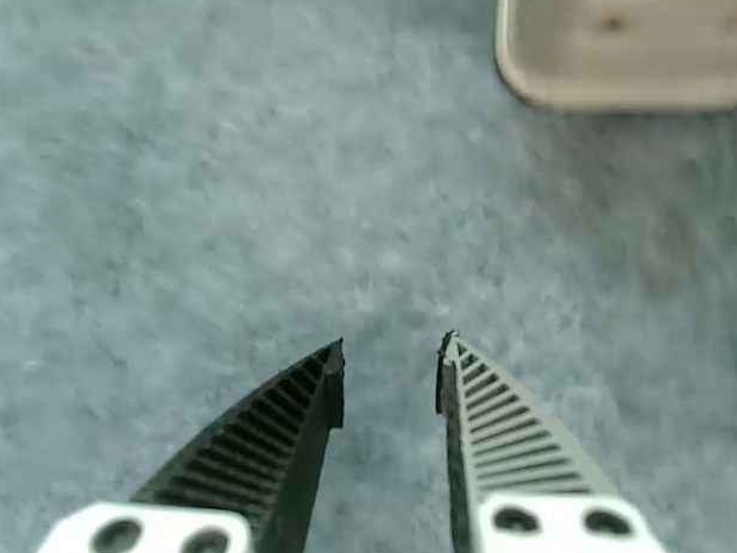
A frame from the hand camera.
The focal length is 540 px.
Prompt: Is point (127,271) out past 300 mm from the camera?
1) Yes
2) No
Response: 2

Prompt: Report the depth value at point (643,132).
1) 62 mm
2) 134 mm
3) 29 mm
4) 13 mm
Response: 2

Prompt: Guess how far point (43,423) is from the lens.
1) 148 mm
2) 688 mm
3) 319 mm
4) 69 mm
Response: 1

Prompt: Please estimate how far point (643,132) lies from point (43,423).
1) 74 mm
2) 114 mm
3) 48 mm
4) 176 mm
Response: 4

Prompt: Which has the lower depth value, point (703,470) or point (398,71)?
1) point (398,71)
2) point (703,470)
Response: 2

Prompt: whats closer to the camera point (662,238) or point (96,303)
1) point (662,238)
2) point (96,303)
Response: 1

